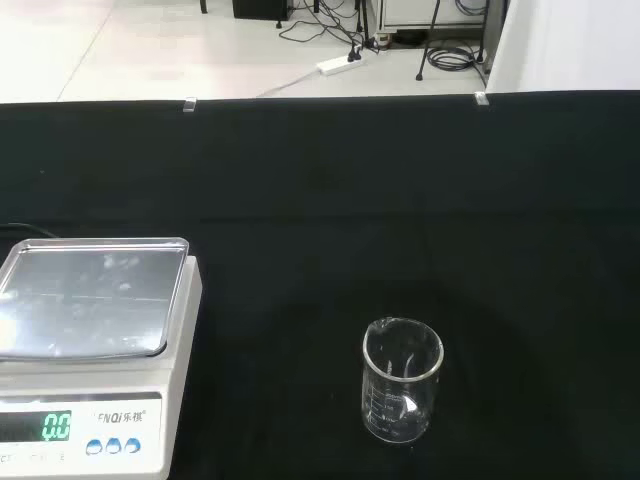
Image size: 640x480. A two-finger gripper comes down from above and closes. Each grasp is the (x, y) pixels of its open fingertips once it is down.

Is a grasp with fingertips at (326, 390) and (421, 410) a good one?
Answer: No

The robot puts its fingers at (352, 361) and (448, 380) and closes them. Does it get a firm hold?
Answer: Yes

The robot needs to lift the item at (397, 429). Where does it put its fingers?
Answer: [[350, 358], [451, 376]]

